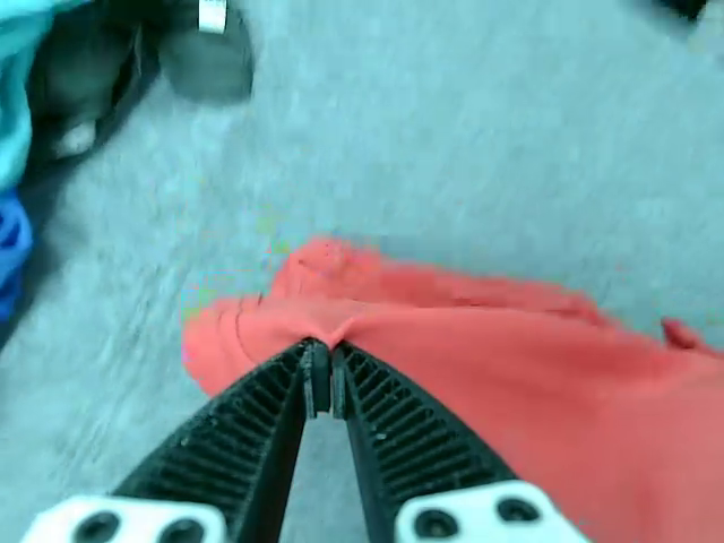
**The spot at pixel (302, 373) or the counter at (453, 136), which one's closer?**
spot at pixel (302, 373)

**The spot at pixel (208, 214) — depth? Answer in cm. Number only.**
30.1

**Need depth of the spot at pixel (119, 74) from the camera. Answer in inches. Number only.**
10.9

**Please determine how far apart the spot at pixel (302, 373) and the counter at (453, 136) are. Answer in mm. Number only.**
234

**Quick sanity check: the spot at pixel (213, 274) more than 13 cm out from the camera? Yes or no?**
yes

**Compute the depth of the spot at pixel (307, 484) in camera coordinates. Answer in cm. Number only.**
29.9

